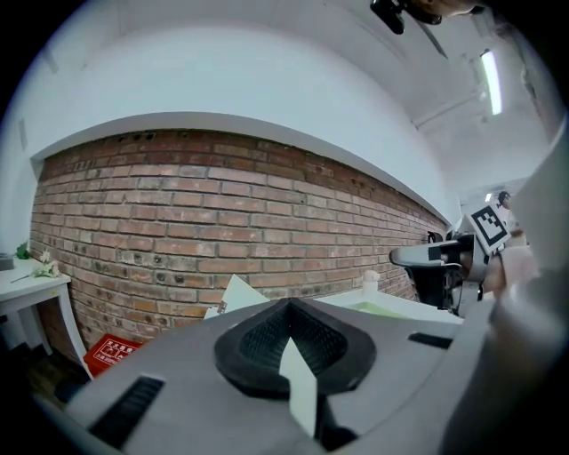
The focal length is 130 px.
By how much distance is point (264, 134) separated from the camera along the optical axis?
48.1 cm

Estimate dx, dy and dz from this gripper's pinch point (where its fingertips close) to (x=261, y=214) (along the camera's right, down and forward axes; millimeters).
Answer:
(-108, -110, 409)

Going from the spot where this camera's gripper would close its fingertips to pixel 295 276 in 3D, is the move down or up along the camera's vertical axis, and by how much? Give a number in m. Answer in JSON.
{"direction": "down", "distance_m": 0.148}

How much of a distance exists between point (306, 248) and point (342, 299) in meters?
0.295

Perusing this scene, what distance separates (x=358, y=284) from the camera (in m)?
0.672

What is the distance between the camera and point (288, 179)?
57.5 centimetres

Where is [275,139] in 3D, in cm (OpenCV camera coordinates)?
(-5.2, -38.3, 50.6)

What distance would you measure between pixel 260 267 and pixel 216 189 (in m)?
0.343

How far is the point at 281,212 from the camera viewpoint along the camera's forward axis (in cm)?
54.9

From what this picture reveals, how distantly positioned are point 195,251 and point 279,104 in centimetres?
66.4

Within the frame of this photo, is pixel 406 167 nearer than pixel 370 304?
No

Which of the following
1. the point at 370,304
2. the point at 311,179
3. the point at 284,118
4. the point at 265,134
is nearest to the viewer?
the point at 370,304

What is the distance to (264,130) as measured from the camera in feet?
1.490

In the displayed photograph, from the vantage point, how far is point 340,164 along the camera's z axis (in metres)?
0.699

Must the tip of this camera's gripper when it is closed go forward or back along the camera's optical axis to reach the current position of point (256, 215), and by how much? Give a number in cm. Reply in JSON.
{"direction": "forward", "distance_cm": 40.1}

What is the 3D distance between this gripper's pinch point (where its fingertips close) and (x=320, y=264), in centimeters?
51.6

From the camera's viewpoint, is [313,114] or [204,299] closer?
[204,299]

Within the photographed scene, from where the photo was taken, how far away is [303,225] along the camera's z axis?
58.0cm

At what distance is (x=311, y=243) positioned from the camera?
1.923 feet

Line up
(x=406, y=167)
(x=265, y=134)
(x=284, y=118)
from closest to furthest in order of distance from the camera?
(x=284, y=118) < (x=265, y=134) < (x=406, y=167)

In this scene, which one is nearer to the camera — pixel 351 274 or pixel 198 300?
pixel 198 300

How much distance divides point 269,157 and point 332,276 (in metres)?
0.625

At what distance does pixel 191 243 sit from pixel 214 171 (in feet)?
0.930

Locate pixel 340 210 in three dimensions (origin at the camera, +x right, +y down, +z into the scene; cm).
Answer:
(27.9, -9.8, 66.7)

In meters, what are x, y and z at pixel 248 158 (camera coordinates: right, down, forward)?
(-0.164, -0.298, 0.517)

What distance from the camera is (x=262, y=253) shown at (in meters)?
0.506

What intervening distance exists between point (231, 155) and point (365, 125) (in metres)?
0.811
